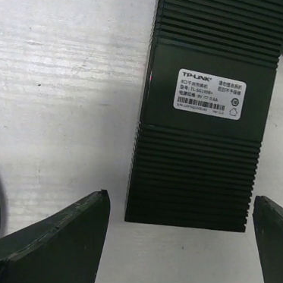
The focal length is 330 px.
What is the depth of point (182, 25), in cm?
15.6
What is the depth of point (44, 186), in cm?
18.1
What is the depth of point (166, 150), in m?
0.17
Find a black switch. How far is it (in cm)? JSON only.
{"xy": [206, 106], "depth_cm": 16.6}
